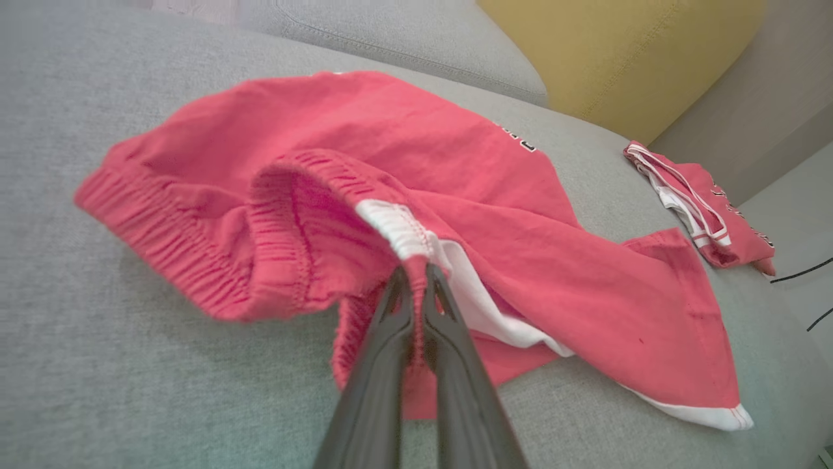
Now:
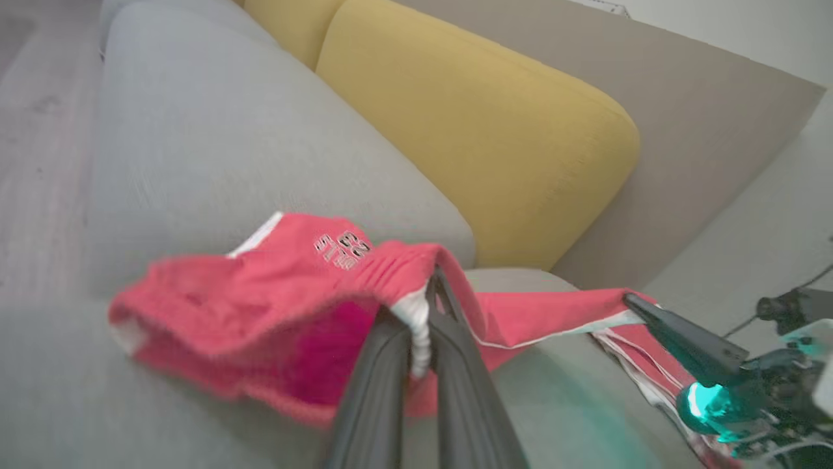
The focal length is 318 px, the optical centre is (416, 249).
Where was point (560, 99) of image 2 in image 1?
out of view
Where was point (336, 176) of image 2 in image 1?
[433, 23]
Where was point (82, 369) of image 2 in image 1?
[252, 35]
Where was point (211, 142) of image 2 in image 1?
out of view
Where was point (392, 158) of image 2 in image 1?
[495, 28]
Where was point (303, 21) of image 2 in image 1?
out of view
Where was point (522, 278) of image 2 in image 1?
[595, 130]
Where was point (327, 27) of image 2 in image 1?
out of view
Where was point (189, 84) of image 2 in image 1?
out of view
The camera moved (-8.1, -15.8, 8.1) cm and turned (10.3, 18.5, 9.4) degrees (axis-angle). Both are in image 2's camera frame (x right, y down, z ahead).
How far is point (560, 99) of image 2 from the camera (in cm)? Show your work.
Match in image 1: out of view, so can't triangulate
Estimated depth ≈ 58.6 cm
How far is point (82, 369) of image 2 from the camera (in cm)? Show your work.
Match in image 1: (252, 35)
Lens distortion: too large to triangulate
Estimated depth ≈ 13.9 cm
